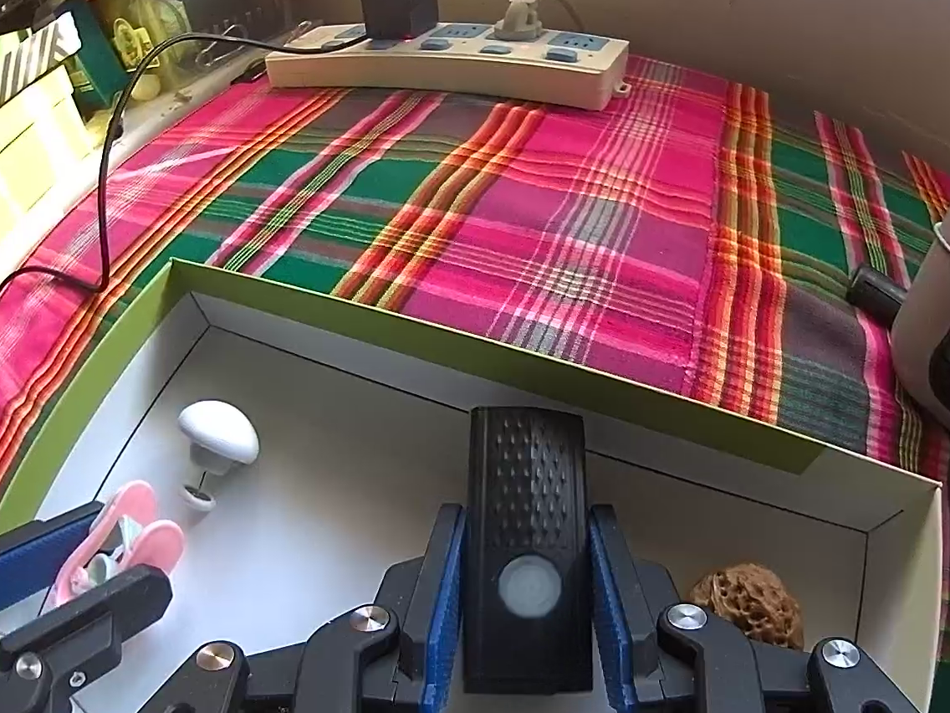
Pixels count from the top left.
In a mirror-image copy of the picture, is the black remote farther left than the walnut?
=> No
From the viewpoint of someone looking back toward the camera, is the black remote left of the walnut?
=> No
